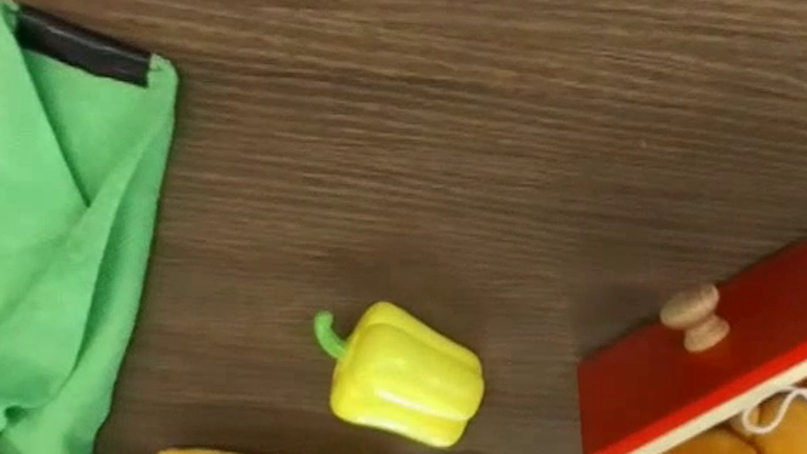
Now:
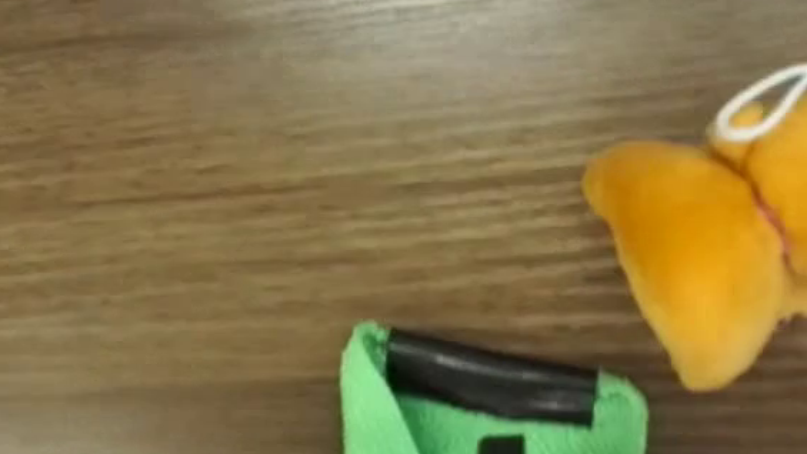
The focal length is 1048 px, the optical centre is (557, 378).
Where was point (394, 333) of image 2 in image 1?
[23, 7]
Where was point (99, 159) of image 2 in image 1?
out of view
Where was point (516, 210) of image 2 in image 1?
out of view
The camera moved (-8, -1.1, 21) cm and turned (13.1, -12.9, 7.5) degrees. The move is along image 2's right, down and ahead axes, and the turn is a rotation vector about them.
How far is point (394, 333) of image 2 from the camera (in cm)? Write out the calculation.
Same point in image 1: (23, 7)
Lens distortion: small
Corrected for the turn = (23, 7) rotated by (-13.1, 12.9, -7.5) degrees = (287, 328)
Disparity in x = 287 − 394 = -107 px
Pixels from centre = 287 − 557 = -270 px
Depth = (focal length × move right − pixels from centre × move ahead) / disparity = (1048 × (-8) − (-270) × 21) / (-107) = (-8384 − (-5670)) / (-107) = -2714 / (-107) = 25.4 cm
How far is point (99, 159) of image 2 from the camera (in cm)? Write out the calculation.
Same point in image 1: out of view, so can't triangulate
Estimated depth ≈ 26.0 cm
